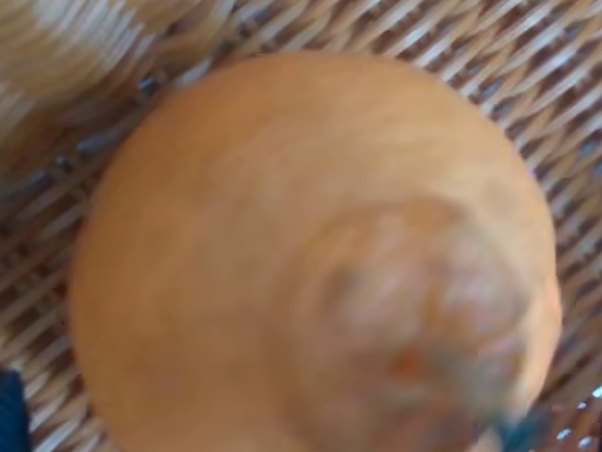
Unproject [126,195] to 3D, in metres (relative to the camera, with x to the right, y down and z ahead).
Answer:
(-0.026, -0.005, 0.138)

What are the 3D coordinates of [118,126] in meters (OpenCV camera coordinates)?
(-0.035, -0.019, 0.180)

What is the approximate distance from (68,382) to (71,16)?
7.5 cm

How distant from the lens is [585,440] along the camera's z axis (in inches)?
7.90

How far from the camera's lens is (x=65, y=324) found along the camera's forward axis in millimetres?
181

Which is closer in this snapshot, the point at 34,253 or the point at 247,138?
the point at 247,138

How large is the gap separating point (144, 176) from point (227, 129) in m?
0.01

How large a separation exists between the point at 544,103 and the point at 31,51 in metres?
0.11

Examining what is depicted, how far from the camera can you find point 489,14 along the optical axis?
0.641ft

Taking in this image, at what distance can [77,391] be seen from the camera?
183 millimetres

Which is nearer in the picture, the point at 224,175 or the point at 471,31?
the point at 224,175

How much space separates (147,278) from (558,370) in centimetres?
11.1

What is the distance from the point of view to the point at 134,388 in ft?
0.44

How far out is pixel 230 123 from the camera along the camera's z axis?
0.13 m

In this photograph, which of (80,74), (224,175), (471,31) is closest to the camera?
(224,175)

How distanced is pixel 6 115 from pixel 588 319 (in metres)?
0.13

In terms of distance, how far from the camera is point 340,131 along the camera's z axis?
12.8 cm

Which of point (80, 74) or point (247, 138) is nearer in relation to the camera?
point (247, 138)

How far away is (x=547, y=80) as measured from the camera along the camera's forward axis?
20.2cm

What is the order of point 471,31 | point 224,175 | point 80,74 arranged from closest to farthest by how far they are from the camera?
point 224,175 < point 80,74 < point 471,31

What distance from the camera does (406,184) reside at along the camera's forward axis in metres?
0.12

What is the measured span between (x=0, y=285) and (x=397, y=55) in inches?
3.62

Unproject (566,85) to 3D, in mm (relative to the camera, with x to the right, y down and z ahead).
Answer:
(57, -30, 201)
